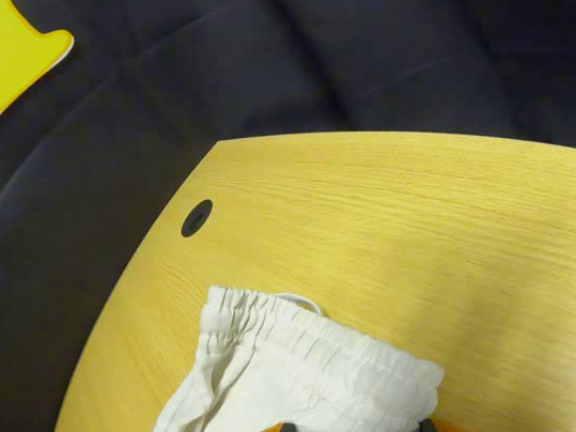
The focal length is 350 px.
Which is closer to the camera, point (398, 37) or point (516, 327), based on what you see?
point (516, 327)

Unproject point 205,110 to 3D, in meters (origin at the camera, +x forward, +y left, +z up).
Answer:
(0.502, 0.131, 0.188)

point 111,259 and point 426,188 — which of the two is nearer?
point 426,188

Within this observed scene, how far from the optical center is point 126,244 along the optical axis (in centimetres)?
46.1

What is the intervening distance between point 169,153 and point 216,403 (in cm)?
41.3

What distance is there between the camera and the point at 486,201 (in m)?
0.172

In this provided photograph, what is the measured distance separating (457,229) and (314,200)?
0.125 metres

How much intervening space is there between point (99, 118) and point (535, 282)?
487 millimetres

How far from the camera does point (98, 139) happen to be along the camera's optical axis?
0.396 m

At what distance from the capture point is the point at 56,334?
38.5 centimetres

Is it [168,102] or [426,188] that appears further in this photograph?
[168,102]

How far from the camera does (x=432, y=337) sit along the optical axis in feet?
0.453

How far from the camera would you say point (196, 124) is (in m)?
0.501

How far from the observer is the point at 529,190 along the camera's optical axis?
158 millimetres

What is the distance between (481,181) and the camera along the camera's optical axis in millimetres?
184

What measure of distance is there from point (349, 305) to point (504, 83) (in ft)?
1.526

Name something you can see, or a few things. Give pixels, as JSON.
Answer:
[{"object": "elastic waist", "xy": [325, 340]}]

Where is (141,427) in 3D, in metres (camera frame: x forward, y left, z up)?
(0.217, 0.135, -0.188)
